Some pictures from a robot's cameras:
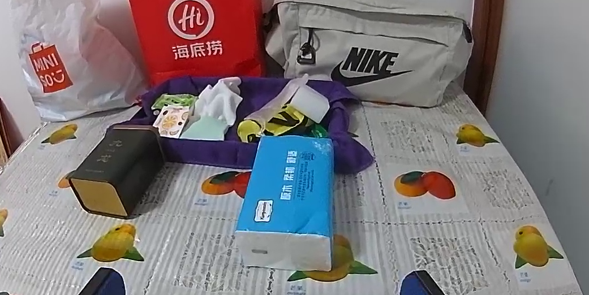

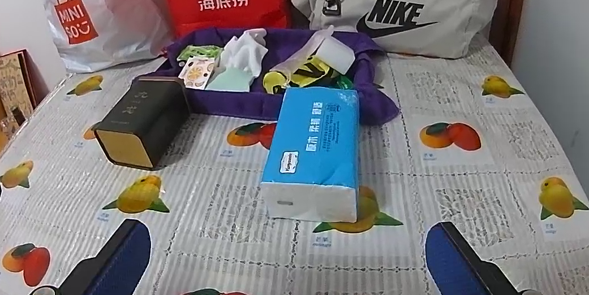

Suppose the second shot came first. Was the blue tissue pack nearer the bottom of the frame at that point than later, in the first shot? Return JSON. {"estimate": "no"}
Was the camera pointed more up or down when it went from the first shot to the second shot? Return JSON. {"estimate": "down"}
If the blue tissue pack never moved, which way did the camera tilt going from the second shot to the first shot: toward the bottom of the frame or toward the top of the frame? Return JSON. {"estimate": "toward the top of the frame"}
